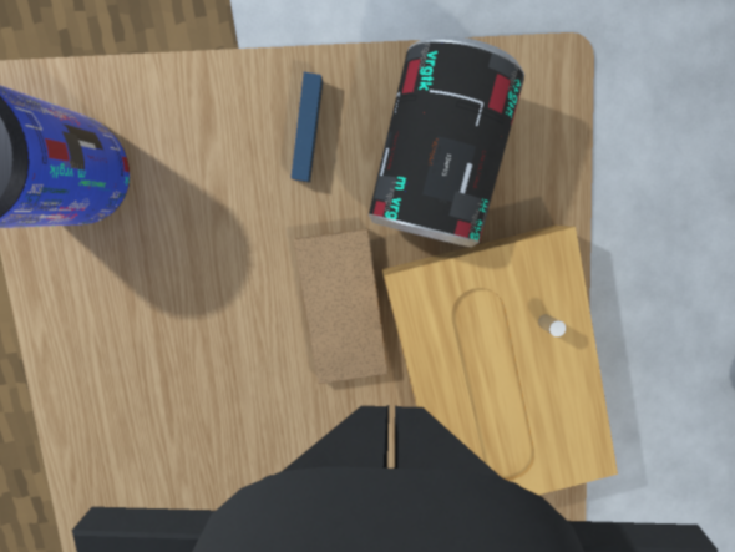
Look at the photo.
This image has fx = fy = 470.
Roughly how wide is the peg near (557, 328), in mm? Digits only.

10

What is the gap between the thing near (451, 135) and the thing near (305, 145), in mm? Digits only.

47

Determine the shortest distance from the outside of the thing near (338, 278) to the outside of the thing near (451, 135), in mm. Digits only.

10

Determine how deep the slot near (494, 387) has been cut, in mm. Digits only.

4

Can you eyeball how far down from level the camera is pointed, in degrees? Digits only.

82

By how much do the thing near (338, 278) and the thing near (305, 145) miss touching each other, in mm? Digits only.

37

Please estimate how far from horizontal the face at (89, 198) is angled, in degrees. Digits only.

90

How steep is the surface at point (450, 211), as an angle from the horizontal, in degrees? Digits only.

12

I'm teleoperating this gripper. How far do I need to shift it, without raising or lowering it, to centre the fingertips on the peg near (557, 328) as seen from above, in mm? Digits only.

122

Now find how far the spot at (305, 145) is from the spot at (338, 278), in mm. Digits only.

92

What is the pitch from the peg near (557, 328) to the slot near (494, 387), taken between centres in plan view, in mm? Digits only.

58

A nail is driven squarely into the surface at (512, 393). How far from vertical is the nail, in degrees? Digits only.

0

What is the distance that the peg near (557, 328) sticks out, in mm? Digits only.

21

